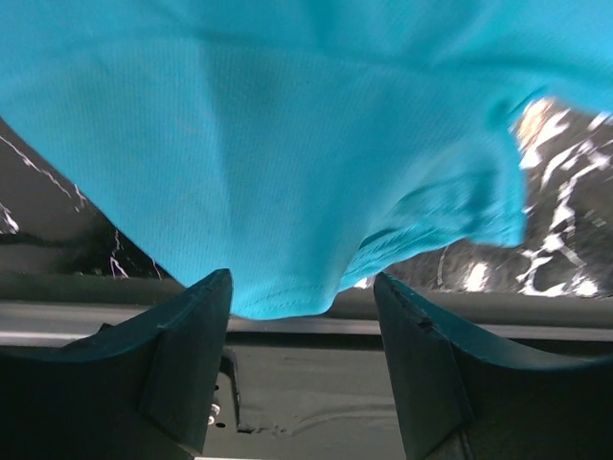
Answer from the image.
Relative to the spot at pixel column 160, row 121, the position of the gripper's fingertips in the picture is lower.
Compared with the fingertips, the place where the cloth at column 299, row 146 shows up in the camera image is higher.
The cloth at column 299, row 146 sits 5.3 centimetres from the gripper's fingertips.
